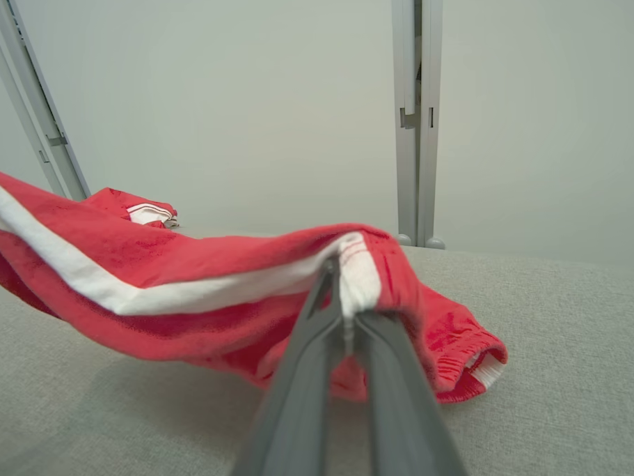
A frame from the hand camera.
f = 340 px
Estimate how far from the lens the surface at column 477, row 465 is. [cm]
Close to 18.7 centimetres.

Okay, the surface at column 516, row 94 versus the surface at column 26, row 201: which one's closer to the camera?
The surface at column 26, row 201 is closer.

distance camera the surface at column 129, row 158
[cm]
Somewhere near 97.8 centimetres.

What distance separates the surface at column 228, row 140 from the camera? [cm]
The depth is 81.7 centimetres.

